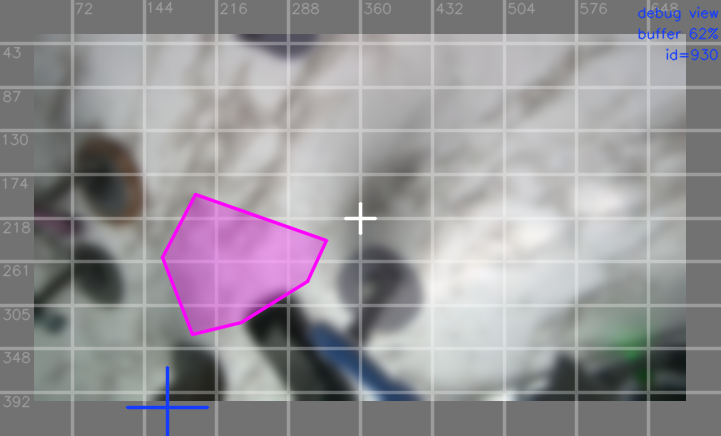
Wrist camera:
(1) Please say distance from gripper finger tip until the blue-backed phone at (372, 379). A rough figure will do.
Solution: 5 cm
